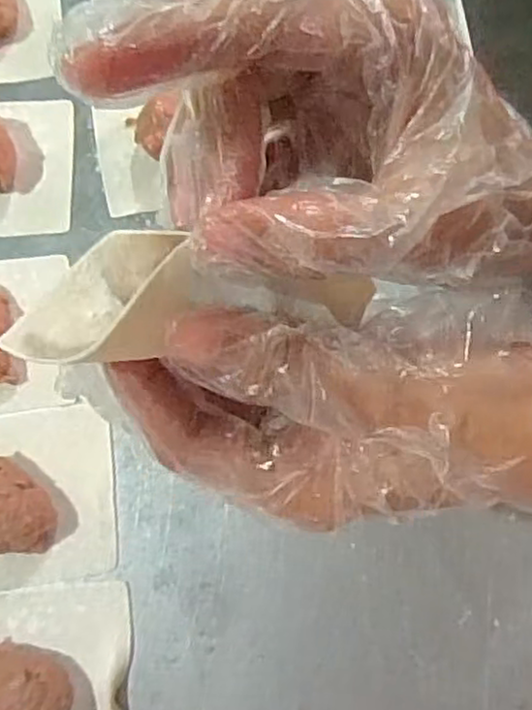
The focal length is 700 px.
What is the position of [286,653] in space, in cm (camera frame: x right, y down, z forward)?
(1.0, 12.4, 30.2)

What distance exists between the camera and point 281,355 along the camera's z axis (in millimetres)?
173

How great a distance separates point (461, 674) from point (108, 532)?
0.161 m

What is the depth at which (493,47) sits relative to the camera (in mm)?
1174

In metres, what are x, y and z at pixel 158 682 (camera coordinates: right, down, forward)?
(-0.043, 0.134, 0.304)

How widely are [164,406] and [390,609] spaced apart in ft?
0.553

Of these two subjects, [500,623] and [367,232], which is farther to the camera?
[500,623]

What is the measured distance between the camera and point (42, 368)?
334mm

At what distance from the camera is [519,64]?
1192mm

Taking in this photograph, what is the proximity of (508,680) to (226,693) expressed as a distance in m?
0.116

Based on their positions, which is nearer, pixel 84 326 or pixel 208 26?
pixel 208 26

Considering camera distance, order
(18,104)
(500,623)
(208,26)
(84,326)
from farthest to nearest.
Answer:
(18,104) > (500,623) > (84,326) > (208,26)

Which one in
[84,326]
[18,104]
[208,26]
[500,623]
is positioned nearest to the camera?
[208,26]

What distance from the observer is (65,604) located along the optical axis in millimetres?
314

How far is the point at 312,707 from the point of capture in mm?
295

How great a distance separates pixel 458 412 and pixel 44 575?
0.216 metres

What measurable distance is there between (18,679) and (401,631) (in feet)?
0.506

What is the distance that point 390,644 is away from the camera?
11.75 inches

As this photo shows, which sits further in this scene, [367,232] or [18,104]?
[18,104]

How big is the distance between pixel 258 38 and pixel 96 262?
0.246 feet

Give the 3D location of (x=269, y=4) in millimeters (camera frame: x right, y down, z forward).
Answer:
(1, -73, 139)

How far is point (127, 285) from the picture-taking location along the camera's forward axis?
19.1 cm

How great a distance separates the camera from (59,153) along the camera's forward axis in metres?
0.357
